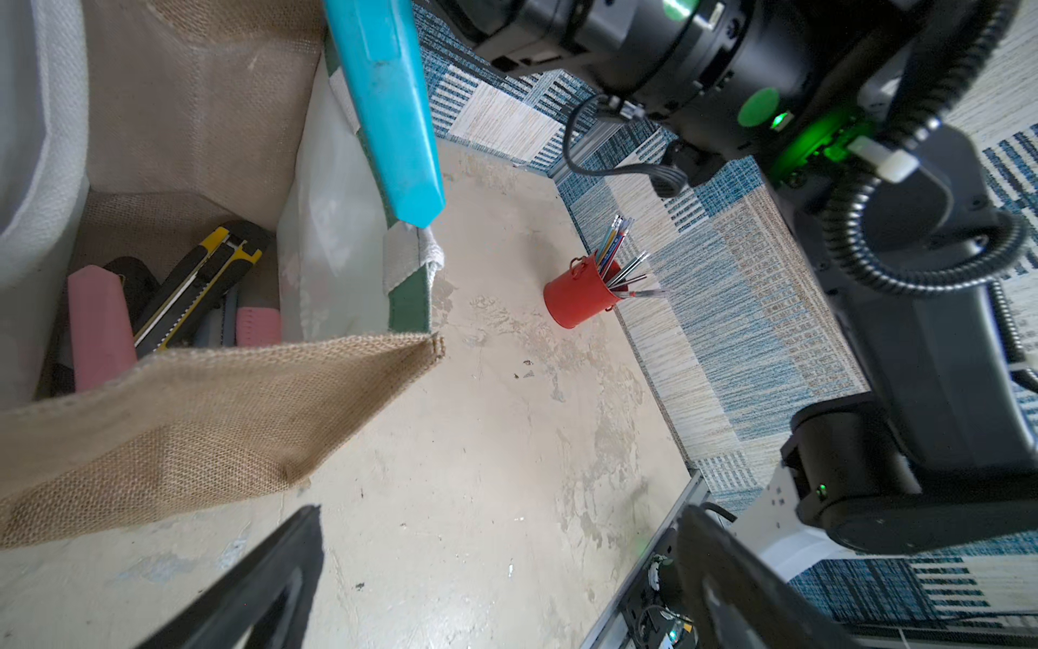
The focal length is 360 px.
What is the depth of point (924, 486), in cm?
22.4
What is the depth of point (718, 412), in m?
0.756
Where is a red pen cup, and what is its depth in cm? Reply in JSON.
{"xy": [578, 296], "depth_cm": 62.5}
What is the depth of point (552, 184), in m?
0.872
